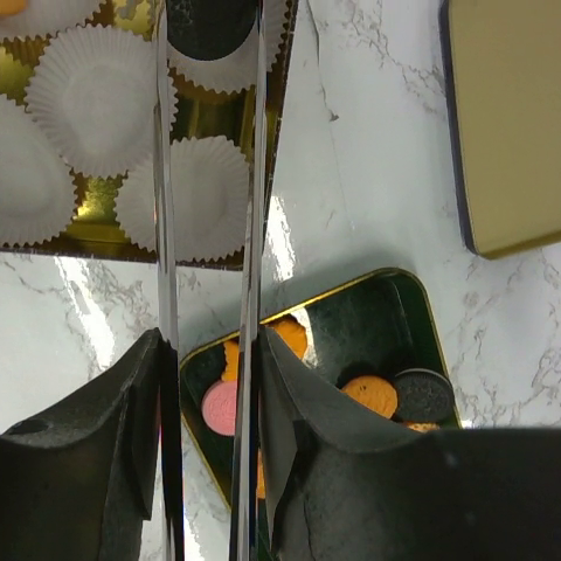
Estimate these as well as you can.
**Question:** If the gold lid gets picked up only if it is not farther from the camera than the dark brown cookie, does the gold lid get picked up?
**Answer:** no

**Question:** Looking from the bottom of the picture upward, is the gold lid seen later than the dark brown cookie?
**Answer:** no

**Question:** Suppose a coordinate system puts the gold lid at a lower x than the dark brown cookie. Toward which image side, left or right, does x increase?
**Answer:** left

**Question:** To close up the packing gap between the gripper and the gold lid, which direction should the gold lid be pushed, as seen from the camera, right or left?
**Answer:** left

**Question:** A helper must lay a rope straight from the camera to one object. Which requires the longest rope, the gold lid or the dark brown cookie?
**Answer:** the gold lid

